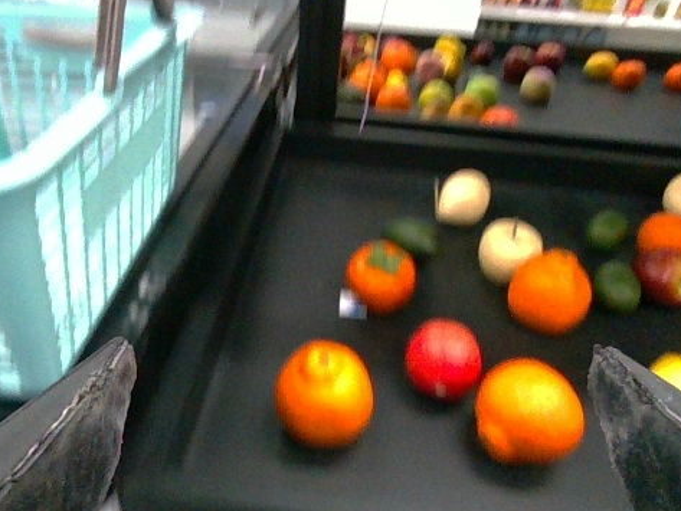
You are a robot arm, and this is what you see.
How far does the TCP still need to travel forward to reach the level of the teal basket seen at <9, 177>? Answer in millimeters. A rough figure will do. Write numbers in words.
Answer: one hundred sixty-six millimetres
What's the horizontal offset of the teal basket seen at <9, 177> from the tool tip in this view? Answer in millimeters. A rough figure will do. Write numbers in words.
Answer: left one hundred forty-seven millimetres
